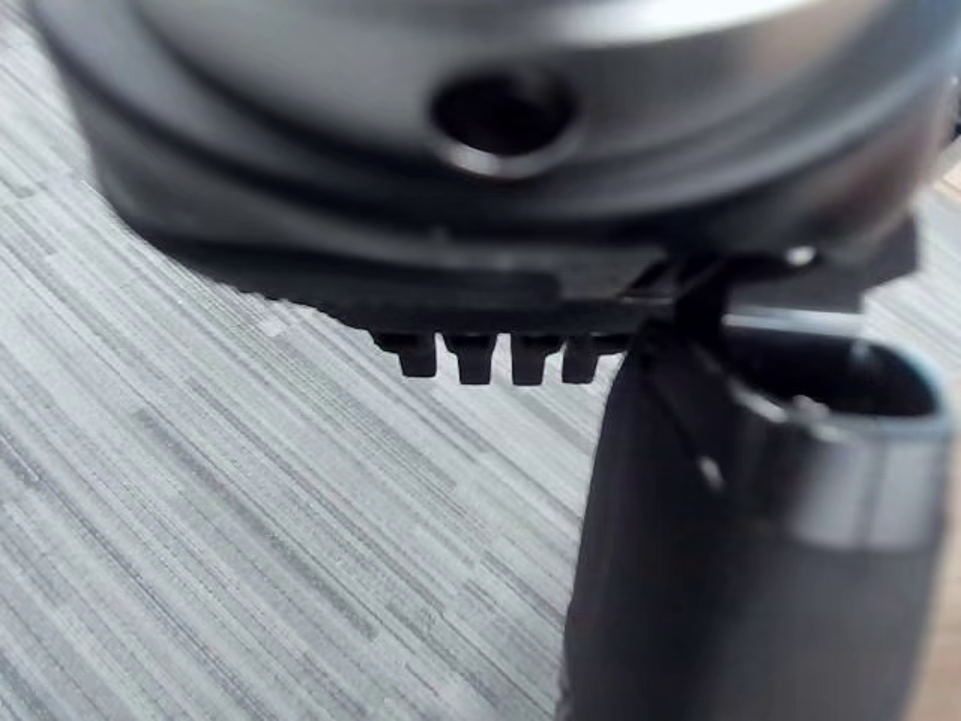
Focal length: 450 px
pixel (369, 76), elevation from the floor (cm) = 63.7
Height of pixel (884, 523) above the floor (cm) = 63.3
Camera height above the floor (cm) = 65.9
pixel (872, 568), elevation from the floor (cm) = 63.1
